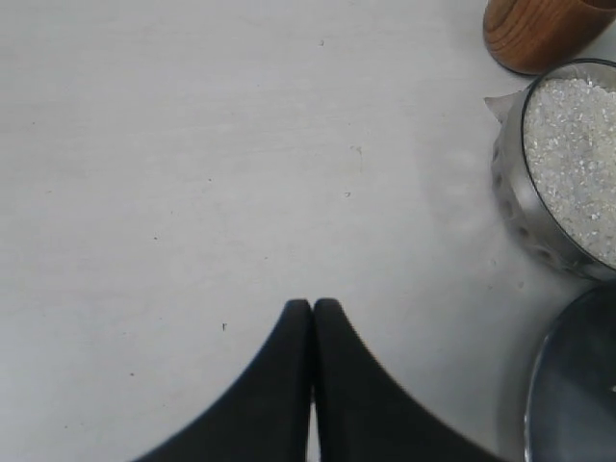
Prompt: Does the hand have to go higher or lower in its camera image to point at the cup?
Response: Camera frame says up.

Prompt: How far forward along the gripper's axis does the rice sit relative to the gripper's fingertips?
Response: About 0.179 m, forward only.

Prompt: Do I correct left or right to get aligned with the cup?
Response: Confirmed: right.

Prompt: Sideways, where's the rice compared to the fingertips?
Response: 0.162 m right, more or less.

Prompt: Tell me the distance from the viewpoint to the cup.
Response: About 0.329 m from the camera.

